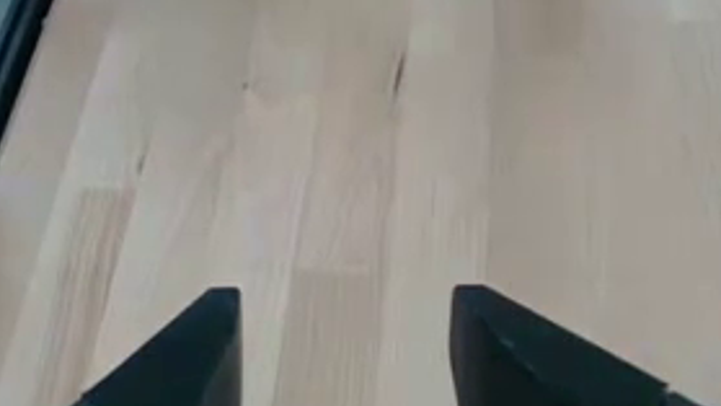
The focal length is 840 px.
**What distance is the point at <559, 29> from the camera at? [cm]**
Roughly 47.7 centimetres

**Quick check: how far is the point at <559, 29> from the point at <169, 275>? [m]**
Roughly 0.254 metres

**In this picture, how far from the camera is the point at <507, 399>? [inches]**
Roughly 3.8 inches

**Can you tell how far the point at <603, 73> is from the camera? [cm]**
Roughly 45.8 centimetres

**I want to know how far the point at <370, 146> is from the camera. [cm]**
Roughly 44.8 centimetres

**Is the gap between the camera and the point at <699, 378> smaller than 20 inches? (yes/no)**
Yes

